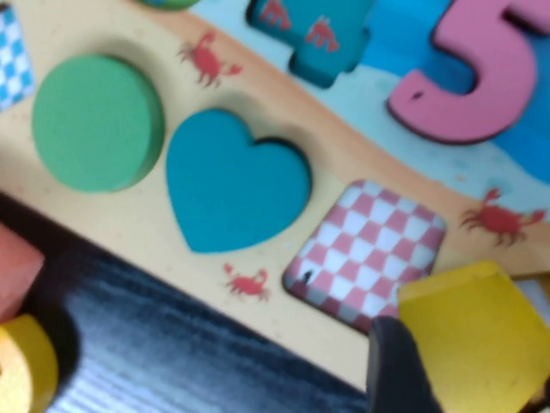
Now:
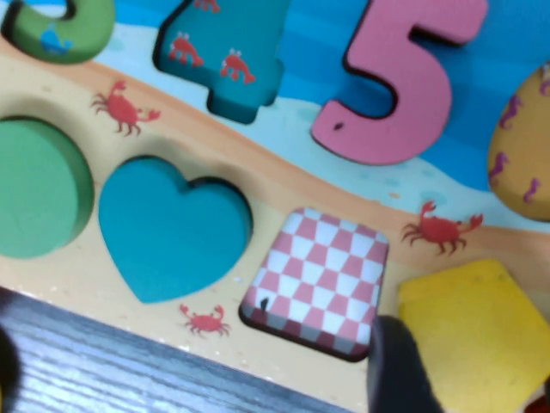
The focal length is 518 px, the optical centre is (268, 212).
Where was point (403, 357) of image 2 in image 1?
on the gripper
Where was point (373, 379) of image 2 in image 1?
on the gripper
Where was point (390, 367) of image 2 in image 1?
on the gripper
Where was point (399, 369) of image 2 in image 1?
on the gripper
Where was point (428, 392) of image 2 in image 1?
on the gripper
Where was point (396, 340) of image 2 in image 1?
on the gripper
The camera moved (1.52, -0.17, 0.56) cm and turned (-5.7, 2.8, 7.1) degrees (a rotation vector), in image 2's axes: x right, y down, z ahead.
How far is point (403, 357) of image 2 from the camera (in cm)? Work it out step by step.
Same point in image 1: it moves with the camera, so can't triangulate
Estimated depth ≈ 9.2 cm
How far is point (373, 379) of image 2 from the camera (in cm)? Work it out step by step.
Same point in image 1: it moves with the camera, so can't triangulate
Estimated depth ≈ 8.7 cm
